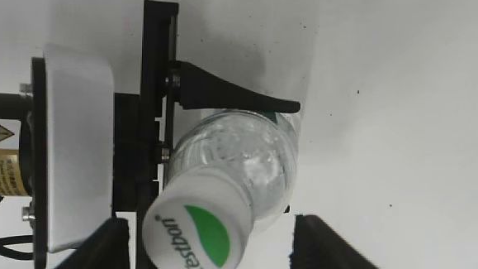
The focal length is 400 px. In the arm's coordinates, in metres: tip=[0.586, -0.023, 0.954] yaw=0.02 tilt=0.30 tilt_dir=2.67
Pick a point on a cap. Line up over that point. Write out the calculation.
Cap: pixel (196, 234)
Going straight down, the gripper lands at: (212, 245)
Offset right in the picture ~ -0.004 m
Offset up in the picture ~ 0.005 m
Picture right, in the arm's axes = (cos(yaw), sin(yaw)) = (cos(0.02), sin(0.02)) = (1.000, 0.020)
Picture up, in the arm's axes = (-sin(yaw), cos(yaw)) = (-0.020, 1.000)
Move = offset right * picture right + offset up * picture up = -0.004 * (1.000, 0.020) + 0.005 * (-0.020, 1.000) = (-0.004, 0.005) m
Goal = tip + move = (0.586, -0.023) + (-0.004, 0.005) = (0.582, -0.018) m
Length of the move = sqrt((-0.004)**2 + 0.005**2) = 0.006 m
Lined up before moving (within 0.02 m)? 0.006 < 0.02, so yes
